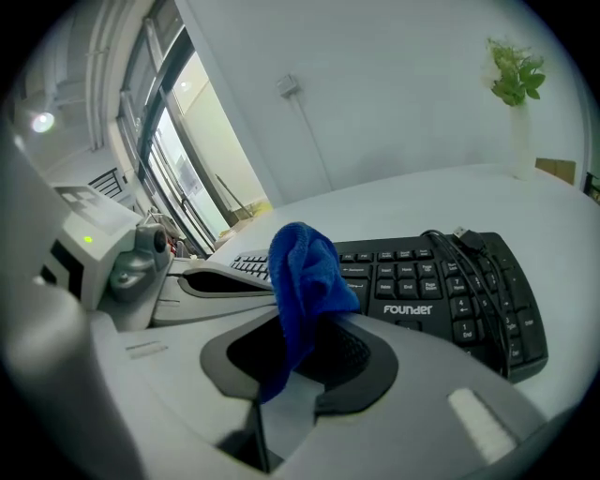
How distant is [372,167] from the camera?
526 millimetres

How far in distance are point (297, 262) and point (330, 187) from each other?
63.4cm

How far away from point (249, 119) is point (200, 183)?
4.078 ft

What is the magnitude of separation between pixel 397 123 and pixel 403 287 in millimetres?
615

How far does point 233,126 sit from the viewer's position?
0.591m

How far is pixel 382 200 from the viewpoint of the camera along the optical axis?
12.16 inches

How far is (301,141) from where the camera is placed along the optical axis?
56.7 cm

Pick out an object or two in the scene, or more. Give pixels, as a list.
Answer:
- dark cable [471,240]
- leafy plant [515,76]

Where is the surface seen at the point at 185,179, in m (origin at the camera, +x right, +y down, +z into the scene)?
(-1.523, -0.745, 1.461)

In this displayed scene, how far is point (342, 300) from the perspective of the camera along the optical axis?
9.1cm

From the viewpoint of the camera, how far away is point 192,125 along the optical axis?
992mm

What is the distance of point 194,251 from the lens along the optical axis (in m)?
2.574

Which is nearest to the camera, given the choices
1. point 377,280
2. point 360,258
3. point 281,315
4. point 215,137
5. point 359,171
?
point 281,315

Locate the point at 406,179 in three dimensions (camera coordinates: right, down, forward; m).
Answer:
(0.311, -0.171, 0.351)

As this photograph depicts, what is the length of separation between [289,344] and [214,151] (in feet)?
5.221

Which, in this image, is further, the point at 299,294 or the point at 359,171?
the point at 359,171

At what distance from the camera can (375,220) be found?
9.96 inches

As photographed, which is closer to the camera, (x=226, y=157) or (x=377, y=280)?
(x=377, y=280)
